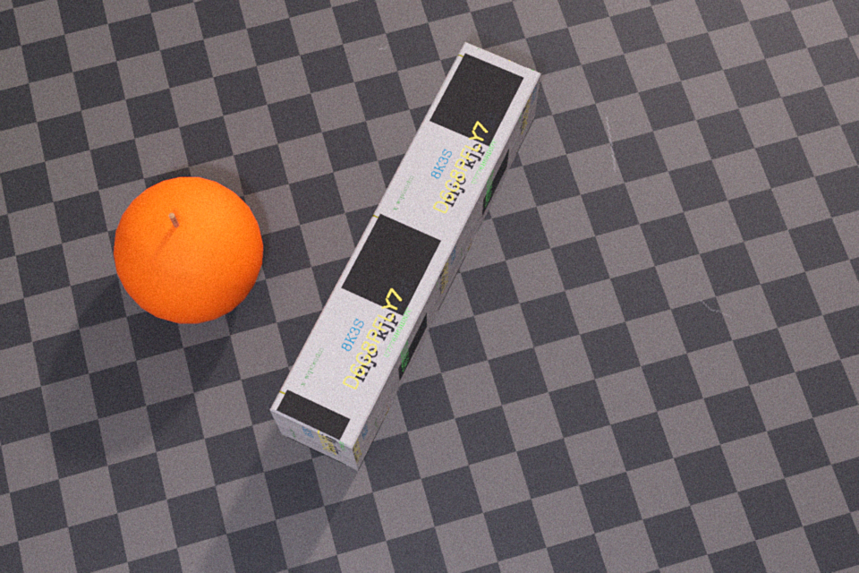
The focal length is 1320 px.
Question: If I'm looking through this camera, how far away is the box at column 407, row 258?
Options: 263 mm | 385 mm | 820 mm | 562 mm
Answer: 562 mm

Question: Estimate the distance that separates the point at column 316, row 425 and the box at column 407, row 258.
Options: 48 mm | 81 mm
Answer: 81 mm

Question: Measure the point at column 781, row 342 to the point at column 232, row 553, straight line.
Options: 143 mm | 260 mm | 473 mm
Answer: 260 mm

Question: Depth to the point at column 316, row 425, please.
Options: 538 mm | 1063 mm
Answer: 538 mm

Question: What's the distance from my viewpoint to the point at column 232, row 553?
Options: 310 mm | 566 mm
Answer: 566 mm

Question: Along the viewing direction, how far away is the point at column 437, row 373?
Options: 592 mm | 155 mm | 1156 mm | 303 mm
Answer: 592 mm

Question: What is the depth value of the point at column 429, row 209?
Options: 2177 mm | 890 mm | 1392 mm | 569 mm
Answer: 569 mm

Question: Please compute the straight-line distance between the point at column 693, row 113 and the point at column 429, row 209.
Options: 78 mm | 559 mm | 290 mm | 151 mm
Answer: 151 mm

